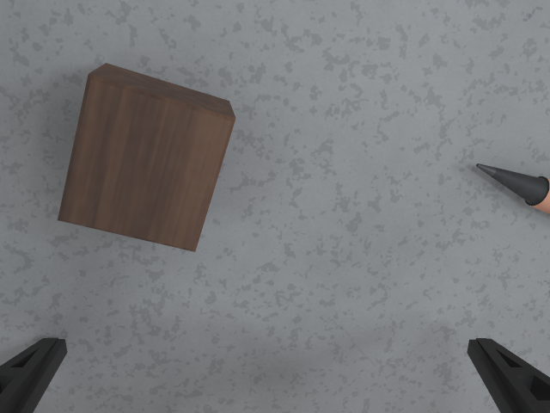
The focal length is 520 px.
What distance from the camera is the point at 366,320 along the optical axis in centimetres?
15.6

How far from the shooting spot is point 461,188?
145 mm

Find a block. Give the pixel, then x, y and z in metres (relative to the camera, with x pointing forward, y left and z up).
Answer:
(145, 157), at (0.105, 0.026, 0.010)

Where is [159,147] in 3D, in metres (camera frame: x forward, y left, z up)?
(0.105, 0.023, 0.012)

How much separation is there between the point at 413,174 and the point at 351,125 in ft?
0.076

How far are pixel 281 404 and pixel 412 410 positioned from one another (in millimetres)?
45

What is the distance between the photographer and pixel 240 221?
138 mm

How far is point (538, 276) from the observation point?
159 millimetres

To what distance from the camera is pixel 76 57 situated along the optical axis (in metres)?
0.118

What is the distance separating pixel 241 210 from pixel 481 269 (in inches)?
2.96

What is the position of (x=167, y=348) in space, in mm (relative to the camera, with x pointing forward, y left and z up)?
(149, 31, -41)

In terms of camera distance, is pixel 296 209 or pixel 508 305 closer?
pixel 296 209

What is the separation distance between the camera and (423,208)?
0.145 meters

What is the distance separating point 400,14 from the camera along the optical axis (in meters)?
0.125

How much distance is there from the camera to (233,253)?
0.141 metres

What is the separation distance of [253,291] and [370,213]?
0.130ft

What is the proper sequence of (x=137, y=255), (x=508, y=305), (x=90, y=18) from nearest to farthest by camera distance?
(x=90, y=18) → (x=137, y=255) → (x=508, y=305)

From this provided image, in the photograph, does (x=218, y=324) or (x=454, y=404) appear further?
(x=454, y=404)
